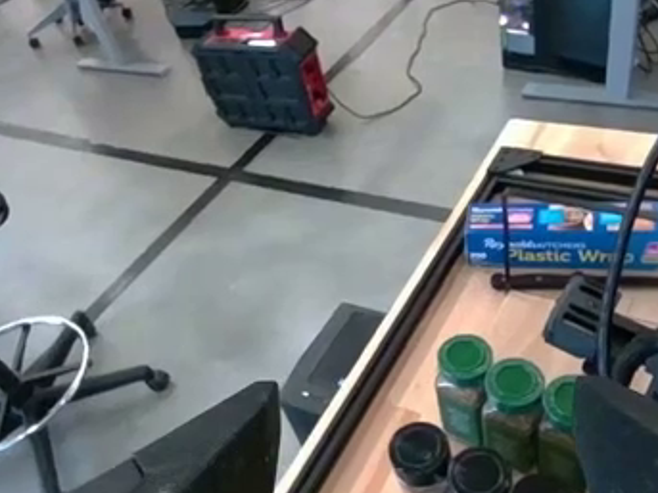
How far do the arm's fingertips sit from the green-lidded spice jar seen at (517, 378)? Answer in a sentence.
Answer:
The green-lidded spice jar seen at (517, 378) is 37.8 centimetres away.
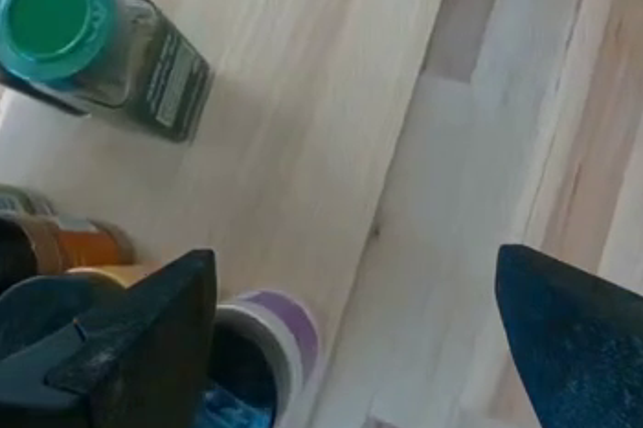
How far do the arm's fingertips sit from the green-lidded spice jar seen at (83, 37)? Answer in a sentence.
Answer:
The green-lidded spice jar seen at (83, 37) is 12.6 centimetres away.
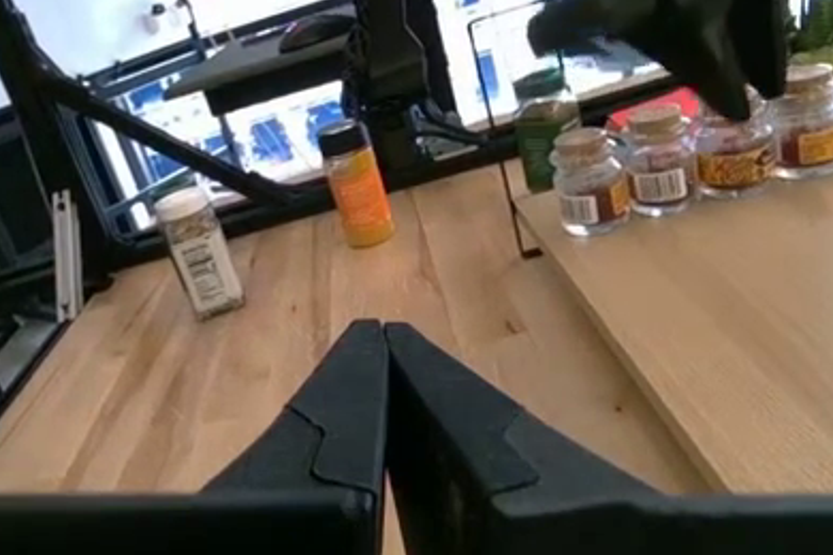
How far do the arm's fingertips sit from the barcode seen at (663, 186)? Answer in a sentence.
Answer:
The barcode seen at (663, 186) is 36.6 centimetres away.
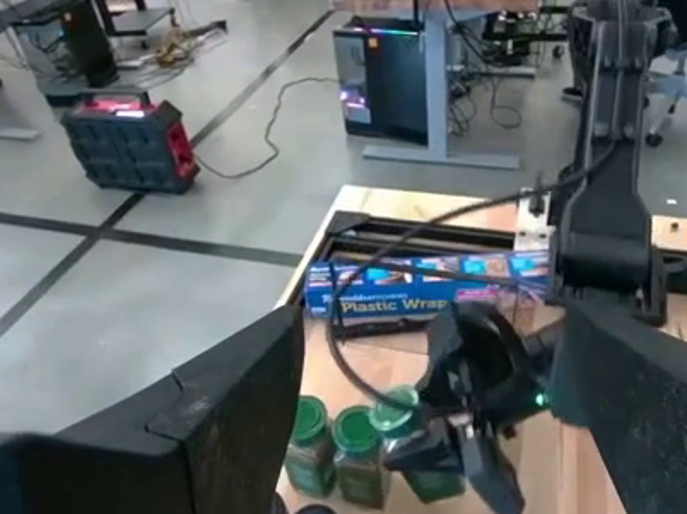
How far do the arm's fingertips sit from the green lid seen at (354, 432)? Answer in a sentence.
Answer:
The green lid seen at (354, 432) is 38.9 centimetres away.
